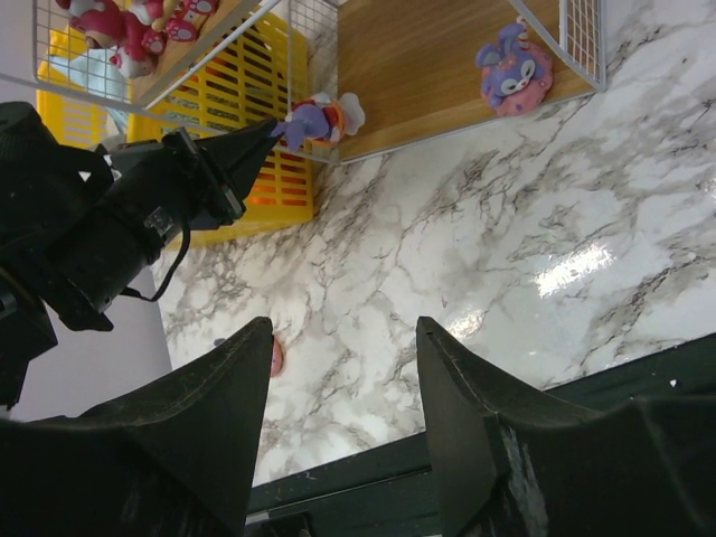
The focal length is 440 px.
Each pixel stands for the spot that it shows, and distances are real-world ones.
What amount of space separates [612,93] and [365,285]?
0.307 meters

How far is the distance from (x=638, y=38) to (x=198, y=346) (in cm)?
79.6

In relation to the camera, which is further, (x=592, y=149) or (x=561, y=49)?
(x=592, y=149)

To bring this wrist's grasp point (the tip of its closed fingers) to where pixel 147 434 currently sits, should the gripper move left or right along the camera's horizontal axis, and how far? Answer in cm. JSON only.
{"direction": "left", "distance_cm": 2.5}

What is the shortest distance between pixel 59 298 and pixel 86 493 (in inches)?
10.34

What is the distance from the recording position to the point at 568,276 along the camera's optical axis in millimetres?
357

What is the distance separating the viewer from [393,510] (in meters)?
0.494

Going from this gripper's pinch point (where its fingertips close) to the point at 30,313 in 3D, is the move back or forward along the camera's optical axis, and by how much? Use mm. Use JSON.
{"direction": "forward", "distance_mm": 100}

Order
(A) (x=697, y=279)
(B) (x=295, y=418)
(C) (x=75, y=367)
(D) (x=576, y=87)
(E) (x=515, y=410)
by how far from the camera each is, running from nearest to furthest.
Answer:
(E) (x=515, y=410) < (A) (x=697, y=279) < (D) (x=576, y=87) < (B) (x=295, y=418) < (C) (x=75, y=367)

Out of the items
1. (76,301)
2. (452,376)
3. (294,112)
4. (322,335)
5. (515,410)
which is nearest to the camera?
(515,410)

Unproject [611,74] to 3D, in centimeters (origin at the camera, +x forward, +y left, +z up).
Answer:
(33.3, -19.2, 15.1)

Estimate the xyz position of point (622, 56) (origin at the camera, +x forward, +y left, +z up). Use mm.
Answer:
(328, -198, 162)

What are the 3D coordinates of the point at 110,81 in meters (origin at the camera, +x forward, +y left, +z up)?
(0.525, 0.303, 0.229)

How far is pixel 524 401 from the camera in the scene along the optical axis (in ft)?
0.255

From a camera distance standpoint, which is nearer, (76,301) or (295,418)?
(76,301)

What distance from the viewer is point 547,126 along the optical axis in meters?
0.368

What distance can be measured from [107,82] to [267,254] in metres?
0.298

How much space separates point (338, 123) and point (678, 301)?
30.4 cm

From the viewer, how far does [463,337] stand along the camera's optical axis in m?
0.428

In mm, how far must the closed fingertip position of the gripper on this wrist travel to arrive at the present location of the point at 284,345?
507

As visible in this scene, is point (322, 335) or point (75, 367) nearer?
point (322, 335)

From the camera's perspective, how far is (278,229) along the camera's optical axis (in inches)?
25.34

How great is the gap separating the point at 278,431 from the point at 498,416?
0.639m

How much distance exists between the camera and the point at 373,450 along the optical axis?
0.516 m

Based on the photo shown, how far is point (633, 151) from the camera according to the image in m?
0.323

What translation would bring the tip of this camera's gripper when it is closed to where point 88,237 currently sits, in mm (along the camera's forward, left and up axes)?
(121, 163, 40)

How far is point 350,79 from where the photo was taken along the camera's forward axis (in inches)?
20.44
